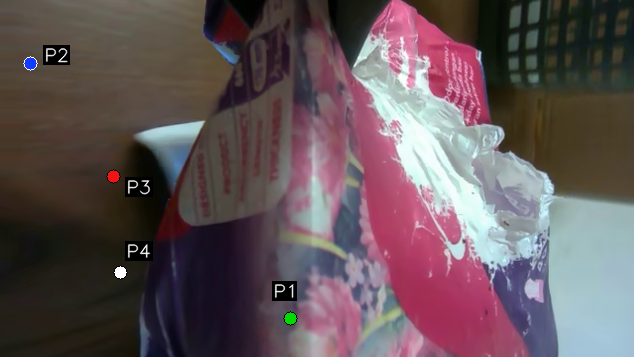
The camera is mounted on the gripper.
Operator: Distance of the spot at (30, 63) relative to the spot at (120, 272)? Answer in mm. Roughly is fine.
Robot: 116
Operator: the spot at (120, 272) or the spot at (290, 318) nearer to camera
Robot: spot at (290, 318)
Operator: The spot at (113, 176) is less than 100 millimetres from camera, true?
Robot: No
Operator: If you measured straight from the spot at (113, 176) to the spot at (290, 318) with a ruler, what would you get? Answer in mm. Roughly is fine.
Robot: 168
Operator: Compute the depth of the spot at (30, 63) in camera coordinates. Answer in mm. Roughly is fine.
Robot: 149
